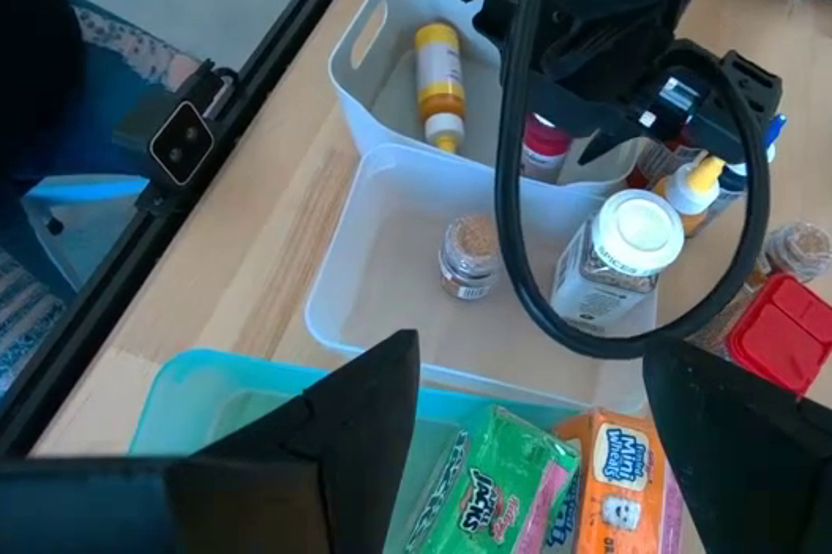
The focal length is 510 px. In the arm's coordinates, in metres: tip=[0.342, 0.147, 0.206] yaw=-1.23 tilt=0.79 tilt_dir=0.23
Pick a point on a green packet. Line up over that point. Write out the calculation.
Green packet: at (491, 475)
Where the gripper would land: (486, 418)
Offset right in the picture ≈ 0.002 m
Offset up in the picture ≈ -0.021 m
Picture right, in the arm's axes = (cos(yaw), sin(yaw)) = (cos(-1.23), sin(-1.23)) = (0.334, -0.942)
Picture up, in the arm's axes = (-sin(yaw), cos(yaw)) = (0.942, 0.334)
Move = offset right × picture right + offset up × picture up = 0.002 × (0.334, -0.942) + (-0.021) × (0.942, 0.334) = (-0.019, -0.009) m
Target = tip + move = (0.342, 0.147) + (-0.019, -0.009) = (0.323, 0.138) m
Length of the move = √((-0.019)² + (-0.009)²) = 0.021 m
Lined up to begin with (within 0.02 m)? 0.021 ≥ 0.02, so no
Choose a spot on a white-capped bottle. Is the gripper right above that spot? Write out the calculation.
White-capped bottle: at (618, 261)
Where the gripper would land: (486, 418)
Offset right in the picture ≈ 0.067 m
Offset up in the picture ≈ 0.078 m
Picture right, in the arm's axes = (cos(yaw), sin(yaw)) = (cos(-1.23), sin(-1.23)) = (0.334, -0.942)
Picture up, in the arm's axes = (-sin(yaw), cos(yaw)) = (0.942, 0.334)
Move = offset right × picture right + offset up × picture up = 0.067 × (0.334, -0.942) + 0.078 × (0.942, 0.334) = (0.096, -0.037) m
Target = tip + move = (0.342, 0.147) + (0.096, -0.037) = (0.438, 0.110) m
Length of the move = √(0.096² + (-0.037)²) = 0.103 m
Lined up (within 0.02 m)? 0.103 ≥ 0.02, so no
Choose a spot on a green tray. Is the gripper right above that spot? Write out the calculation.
Green tray: at (209, 412)
Where the gripper would land: (486, 418)
Offset right in the picture ≈ -0.146 m
Offset up in the picture ≈ 0.015 m
Picture right, in the arm's axes = (cos(yaw), sin(yaw)) = (cos(-1.23), sin(-1.23)) = (0.334, -0.942)
Picture up, in the arm's axes = (-sin(yaw), cos(yaw)) = (0.942, 0.334)
Move = offset right × picture right + offset up × picture up = -0.146 × (0.334, -0.942) + 0.015 × (0.942, 0.334) = (-0.035, 0.143) m
Target = tip + move = (0.342, 0.147) + (-0.035, 0.143) = (0.307, 0.290) m
Length of the move = √((-0.035)² + 0.143²) = 0.147 m
Lined up (within 0.02 m)? 0.147 ≥ 0.02, so no
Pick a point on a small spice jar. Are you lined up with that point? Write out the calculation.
Small spice jar: at (468, 254)
Where the gripper would land: (486, 418)
Offset right in the picture ≈ -0.004 m
Offset up in the picture ≈ 0.098 m
Picture right, in the arm's axes = (cos(yaw), sin(yaw)) = (cos(-1.23), sin(-1.23)) = (0.334, -0.942)
Picture up, in the arm's axes = (-sin(yaw), cos(yaw)) = (0.942, 0.334)
Move = offset right × picture right + offset up × picture up = -0.004 × (0.334, -0.942) + 0.098 × (0.942, 0.334) = (0.091, 0.037) m
Target = tip + move = (0.342, 0.147) + (0.091, 0.037) = (0.433, 0.184) m
Length of the move = √(0.091² + 0.037²) = 0.098 m
Lined up (within 0.02 m)? 0.098 ≥ 0.02, so no
